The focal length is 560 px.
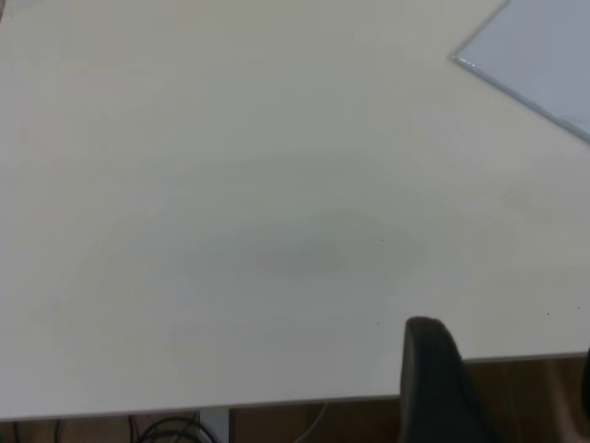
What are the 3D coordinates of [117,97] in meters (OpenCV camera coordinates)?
(-0.185, -0.132, 0.572)

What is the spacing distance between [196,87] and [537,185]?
1.119 feet

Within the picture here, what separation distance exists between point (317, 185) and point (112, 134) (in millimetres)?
208

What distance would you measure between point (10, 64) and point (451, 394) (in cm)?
63.3

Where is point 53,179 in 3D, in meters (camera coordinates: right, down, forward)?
(-0.233, -0.046, 0.535)

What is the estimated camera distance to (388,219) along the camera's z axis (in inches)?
19.90

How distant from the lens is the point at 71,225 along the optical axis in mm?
515

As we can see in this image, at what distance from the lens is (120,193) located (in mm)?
526

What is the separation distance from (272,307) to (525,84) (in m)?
0.331

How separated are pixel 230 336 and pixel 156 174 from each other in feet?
0.567

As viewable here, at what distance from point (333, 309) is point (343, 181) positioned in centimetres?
12.3

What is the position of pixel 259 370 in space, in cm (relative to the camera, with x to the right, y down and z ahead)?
(-3.4, 11.5, 45.7)

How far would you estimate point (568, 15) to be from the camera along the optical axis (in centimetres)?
59.1

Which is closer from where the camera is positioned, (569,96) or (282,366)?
(282,366)

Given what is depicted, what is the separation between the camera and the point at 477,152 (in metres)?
0.530

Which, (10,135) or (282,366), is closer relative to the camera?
(282,366)

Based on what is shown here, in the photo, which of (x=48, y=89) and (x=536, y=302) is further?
(x=48, y=89)

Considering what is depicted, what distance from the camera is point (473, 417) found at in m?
0.084

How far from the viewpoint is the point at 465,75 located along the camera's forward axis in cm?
56.7

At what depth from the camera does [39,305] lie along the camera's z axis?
0.486 m

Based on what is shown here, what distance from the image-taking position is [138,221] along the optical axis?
1.686 ft
